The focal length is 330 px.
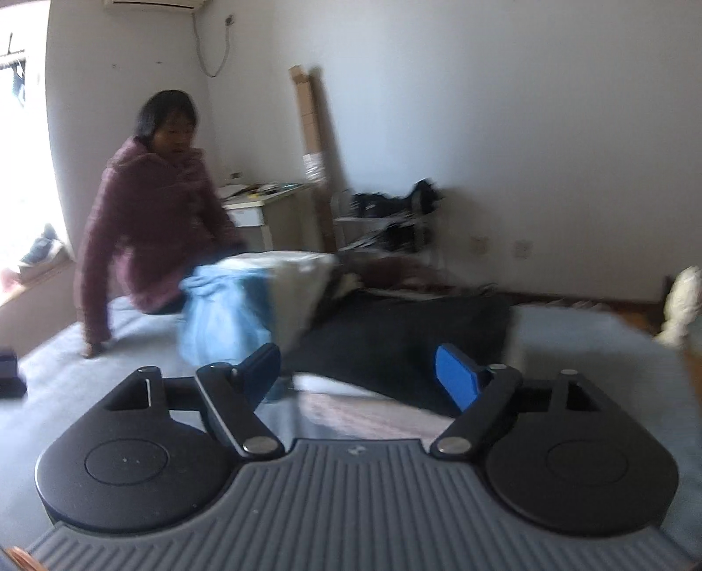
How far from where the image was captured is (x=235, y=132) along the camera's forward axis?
1.886 meters

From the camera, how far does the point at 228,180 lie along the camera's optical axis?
79.57 inches

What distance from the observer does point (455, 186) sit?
1.398 meters

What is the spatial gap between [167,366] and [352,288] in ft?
1.406

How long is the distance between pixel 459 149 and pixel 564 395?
1.460 metres

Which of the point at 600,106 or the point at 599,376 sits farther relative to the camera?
the point at 600,106

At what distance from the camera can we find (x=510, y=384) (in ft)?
0.257

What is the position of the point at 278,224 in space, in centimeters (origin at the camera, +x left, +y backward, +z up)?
(39.5, -158.0, 29.1)

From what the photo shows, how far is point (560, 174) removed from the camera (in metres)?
1.155

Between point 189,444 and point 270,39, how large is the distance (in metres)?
2.155

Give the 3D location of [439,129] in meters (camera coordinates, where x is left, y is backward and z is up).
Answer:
(-0.368, -1.333, 0.689)

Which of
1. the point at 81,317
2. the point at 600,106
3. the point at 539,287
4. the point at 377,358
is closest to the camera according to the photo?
the point at 377,358

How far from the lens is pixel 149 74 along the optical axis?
1.535 meters

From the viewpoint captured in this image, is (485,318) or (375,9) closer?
(485,318)

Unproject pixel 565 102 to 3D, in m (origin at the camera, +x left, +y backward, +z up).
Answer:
(-0.875, -1.024, 0.761)

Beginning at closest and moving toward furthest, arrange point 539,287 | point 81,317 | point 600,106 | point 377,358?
1. point 377,358
2. point 81,317
3. point 600,106
4. point 539,287

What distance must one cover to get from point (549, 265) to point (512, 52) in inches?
38.70

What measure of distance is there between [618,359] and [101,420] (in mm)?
619

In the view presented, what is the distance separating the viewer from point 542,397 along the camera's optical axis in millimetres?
74

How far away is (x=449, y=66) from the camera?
1193 millimetres

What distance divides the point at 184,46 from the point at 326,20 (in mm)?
1226

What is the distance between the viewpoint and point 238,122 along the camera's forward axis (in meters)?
1.845
